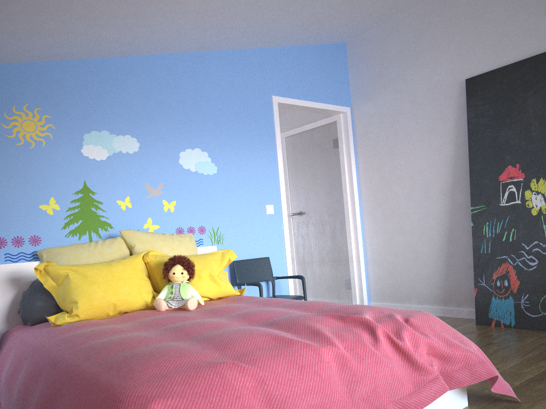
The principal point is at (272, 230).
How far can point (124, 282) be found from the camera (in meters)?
2.66

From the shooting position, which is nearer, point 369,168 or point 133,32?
point 133,32

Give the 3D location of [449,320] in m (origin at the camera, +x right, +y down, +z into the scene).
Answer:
(1.50, 0.77, 4.02)

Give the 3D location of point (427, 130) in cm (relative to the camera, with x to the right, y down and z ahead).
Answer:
(140, -90, 427)

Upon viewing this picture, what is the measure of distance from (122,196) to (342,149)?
2.46m

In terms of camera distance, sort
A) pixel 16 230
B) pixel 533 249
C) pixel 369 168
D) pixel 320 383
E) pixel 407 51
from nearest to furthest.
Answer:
pixel 320 383 < pixel 16 230 < pixel 533 249 < pixel 407 51 < pixel 369 168

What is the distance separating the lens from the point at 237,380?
1.44 m

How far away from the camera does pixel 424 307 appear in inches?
173

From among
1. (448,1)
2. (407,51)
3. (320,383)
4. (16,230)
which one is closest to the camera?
(320,383)

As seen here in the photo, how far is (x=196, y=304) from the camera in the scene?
2642 mm

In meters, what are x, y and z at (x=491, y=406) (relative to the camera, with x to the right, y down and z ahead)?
(0.97, 0.78, 2.09)

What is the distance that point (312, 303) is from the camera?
8.04 feet

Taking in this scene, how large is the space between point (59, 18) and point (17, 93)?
0.72 m

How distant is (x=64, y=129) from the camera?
3.18 meters

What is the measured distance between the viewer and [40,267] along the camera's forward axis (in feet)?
8.52

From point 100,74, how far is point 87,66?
100mm

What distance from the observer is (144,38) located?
3.21 m

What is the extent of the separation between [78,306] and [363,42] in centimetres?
380

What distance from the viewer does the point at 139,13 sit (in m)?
2.78

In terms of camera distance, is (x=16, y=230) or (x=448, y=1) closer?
(x=16, y=230)

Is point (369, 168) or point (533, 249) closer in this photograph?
point (533, 249)

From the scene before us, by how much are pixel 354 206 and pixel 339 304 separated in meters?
2.64

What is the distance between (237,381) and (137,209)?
2.29 metres
